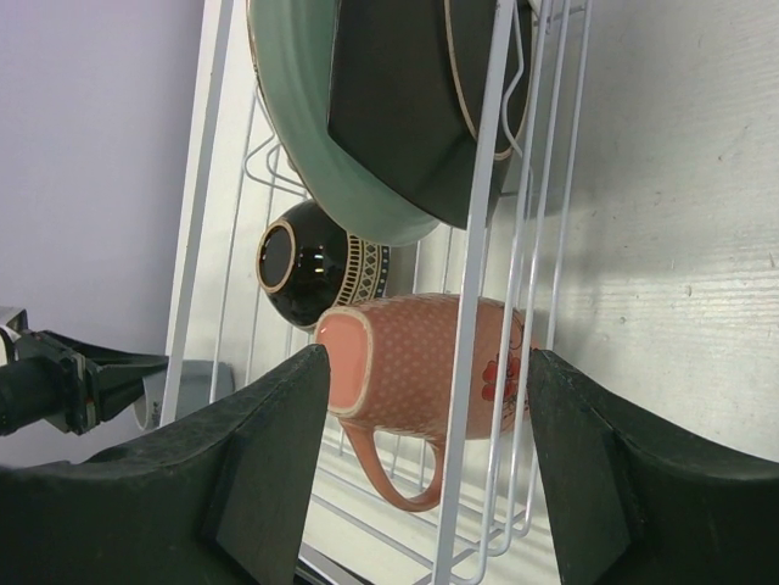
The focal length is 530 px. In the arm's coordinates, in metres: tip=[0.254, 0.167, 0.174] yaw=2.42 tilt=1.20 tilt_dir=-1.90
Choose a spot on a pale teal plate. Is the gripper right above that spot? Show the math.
Pale teal plate: pixel (300, 60)
Spot straight below the gripper: (663, 366)
Offset right in the picture: about -0.062 m
Offset up in the picture: about 0.116 m
Picture right, in the arm's axes = (cos(yaw), sin(yaw)) = (cos(2.42), sin(2.42)) = (-0.751, 0.661)
Picture up, in the arm's axes = (-sin(yaw), cos(yaw)) = (-0.661, -0.751)
Move = offset right * picture right + offset up * picture up = -0.062 * (-0.751, 0.661) + 0.116 * (-0.661, -0.751) = (-0.030, -0.128) m
New position = tip + move = (0.254, 0.167) + (-0.030, -0.128) = (0.224, 0.039) m
Length of the move = sqrt((-0.030)^2 + (-0.128)^2) = 0.131 m
Lined up (within 0.02 m)? 0.131 >= 0.02, so no
